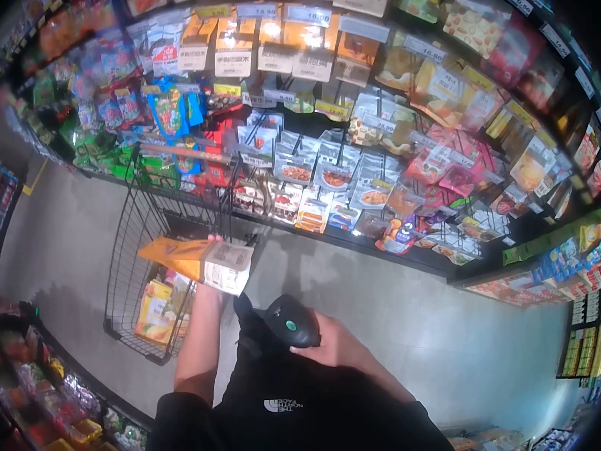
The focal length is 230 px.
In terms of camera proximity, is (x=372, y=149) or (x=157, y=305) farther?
(x=372, y=149)

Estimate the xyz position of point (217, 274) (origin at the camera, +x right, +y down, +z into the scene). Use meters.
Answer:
(-0.154, 0.091, 0.408)

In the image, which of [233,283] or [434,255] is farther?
[434,255]

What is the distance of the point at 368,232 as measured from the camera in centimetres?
131.6

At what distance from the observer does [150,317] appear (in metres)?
0.72

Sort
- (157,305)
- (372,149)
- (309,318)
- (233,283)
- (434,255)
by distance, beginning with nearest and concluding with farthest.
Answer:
(309,318)
(233,283)
(157,305)
(372,149)
(434,255)

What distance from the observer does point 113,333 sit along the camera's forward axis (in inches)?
22.86

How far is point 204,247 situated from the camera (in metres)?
0.45

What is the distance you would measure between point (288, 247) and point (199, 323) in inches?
41.06

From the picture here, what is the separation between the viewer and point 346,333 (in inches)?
13.50

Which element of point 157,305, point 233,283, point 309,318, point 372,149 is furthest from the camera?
point 372,149

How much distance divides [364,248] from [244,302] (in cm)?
80.9

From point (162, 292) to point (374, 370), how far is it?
0.83 m

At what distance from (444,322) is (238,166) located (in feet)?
5.08

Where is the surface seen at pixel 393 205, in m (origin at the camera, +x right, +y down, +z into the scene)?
(0.439, -0.095, 1.034)

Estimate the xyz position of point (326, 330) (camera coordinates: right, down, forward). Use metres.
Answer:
(0.045, 0.166, 0.342)

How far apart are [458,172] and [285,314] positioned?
0.83 metres

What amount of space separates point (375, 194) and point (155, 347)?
1129 mm

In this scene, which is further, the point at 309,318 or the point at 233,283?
the point at 233,283

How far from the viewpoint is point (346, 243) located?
142.0 centimetres

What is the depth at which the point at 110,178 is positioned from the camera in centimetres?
138.0

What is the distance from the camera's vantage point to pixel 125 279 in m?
0.72

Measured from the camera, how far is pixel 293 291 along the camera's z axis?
1.33 meters
